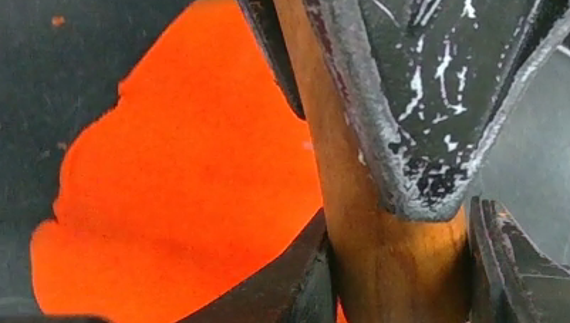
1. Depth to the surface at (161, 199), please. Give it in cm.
18.3 centimetres
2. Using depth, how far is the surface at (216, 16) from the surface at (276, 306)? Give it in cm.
12.4 centimetres
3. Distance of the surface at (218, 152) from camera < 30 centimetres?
yes
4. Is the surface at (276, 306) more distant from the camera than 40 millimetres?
yes
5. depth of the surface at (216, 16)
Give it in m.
0.192 metres
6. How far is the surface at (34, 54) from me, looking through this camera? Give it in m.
0.185 metres
